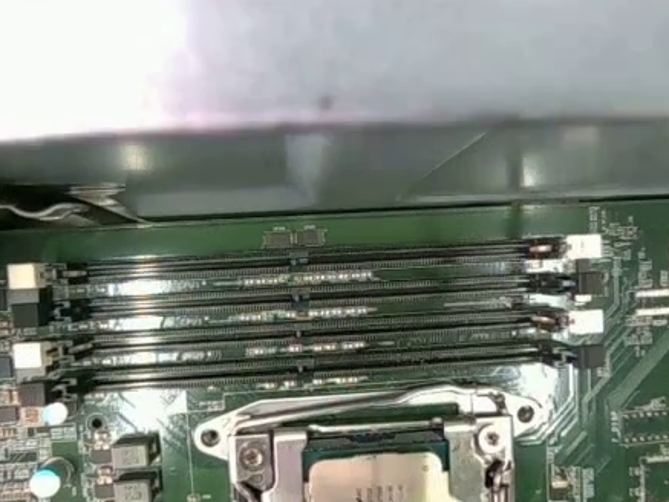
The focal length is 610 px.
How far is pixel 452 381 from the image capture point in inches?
6.99

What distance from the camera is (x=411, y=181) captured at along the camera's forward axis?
12.9 cm

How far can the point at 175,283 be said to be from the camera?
6.88 inches

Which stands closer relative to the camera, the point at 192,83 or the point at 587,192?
the point at 192,83

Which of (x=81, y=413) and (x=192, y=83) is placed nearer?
(x=192, y=83)

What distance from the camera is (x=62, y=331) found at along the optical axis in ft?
0.543

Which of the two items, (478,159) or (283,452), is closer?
(478,159)

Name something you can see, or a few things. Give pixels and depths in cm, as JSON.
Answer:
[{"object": "cpu", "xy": [366, 484], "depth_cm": 17.0}, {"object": "green motherboard", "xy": [665, 453], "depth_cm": 18.3}]

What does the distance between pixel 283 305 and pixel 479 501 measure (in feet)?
0.269

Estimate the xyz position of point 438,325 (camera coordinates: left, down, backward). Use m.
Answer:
(-0.031, 0.022, -0.178)

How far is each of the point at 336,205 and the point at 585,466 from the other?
112 millimetres

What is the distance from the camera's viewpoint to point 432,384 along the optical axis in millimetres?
177

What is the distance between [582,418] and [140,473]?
5.27 inches

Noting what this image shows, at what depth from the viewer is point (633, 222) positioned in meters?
0.184

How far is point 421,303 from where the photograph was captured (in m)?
0.177

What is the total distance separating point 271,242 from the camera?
0.579 feet

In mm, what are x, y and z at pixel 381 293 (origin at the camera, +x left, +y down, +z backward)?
(-14, 12, -177)

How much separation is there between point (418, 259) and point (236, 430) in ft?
0.238
